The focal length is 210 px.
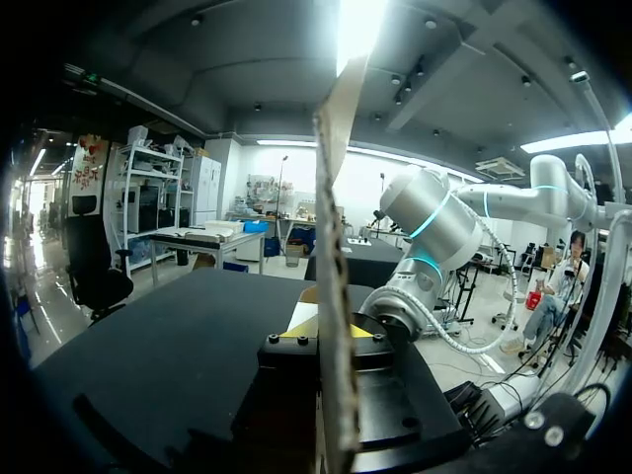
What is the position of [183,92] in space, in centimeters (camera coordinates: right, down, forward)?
(-234.3, -250.7, 210.4)

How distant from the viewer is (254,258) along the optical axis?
11.905ft

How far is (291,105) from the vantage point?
3.786 m

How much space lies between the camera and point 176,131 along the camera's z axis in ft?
10.453

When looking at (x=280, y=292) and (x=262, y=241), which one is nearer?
(x=280, y=292)

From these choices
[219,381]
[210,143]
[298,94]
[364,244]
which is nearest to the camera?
[219,381]

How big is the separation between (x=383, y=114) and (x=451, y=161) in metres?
2.052

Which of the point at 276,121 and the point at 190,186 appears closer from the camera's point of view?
the point at 190,186

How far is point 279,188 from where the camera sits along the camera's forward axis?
4.407 meters

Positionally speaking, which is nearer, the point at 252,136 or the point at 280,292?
the point at 280,292

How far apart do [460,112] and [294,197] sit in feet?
13.546

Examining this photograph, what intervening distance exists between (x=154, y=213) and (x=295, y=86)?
326.3 centimetres

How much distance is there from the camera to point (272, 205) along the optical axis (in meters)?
4.731

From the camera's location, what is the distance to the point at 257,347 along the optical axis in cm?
34.5

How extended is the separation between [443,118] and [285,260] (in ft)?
14.525

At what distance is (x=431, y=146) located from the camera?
410.3 centimetres

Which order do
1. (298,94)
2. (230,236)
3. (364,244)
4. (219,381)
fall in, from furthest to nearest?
(298,94) → (364,244) → (230,236) → (219,381)

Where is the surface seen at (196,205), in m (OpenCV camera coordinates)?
(-2.363, -0.702, 3.229)

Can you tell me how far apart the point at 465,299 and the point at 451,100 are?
11.192 feet

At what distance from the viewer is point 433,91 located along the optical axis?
6.754ft

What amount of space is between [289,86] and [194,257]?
3.597m

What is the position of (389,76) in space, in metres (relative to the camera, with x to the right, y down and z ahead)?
(1.033, -2.707, 2.421)

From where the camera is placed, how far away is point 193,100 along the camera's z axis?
2444 millimetres
